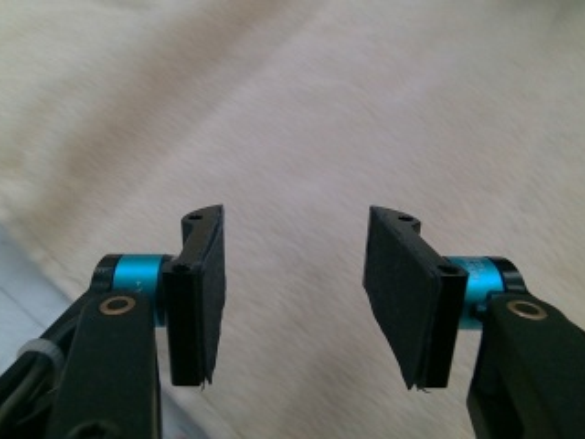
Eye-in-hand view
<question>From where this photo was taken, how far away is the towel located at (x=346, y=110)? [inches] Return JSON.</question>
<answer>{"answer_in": 8.0}</answer>
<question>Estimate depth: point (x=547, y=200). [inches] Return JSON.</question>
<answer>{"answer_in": 7.1}</answer>
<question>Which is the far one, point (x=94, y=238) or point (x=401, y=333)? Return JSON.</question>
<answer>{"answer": "point (x=94, y=238)"}</answer>
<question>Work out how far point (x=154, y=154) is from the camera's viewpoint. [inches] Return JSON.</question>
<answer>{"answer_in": 7.1}</answer>
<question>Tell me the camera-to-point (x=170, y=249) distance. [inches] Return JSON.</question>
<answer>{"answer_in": 6.0}</answer>
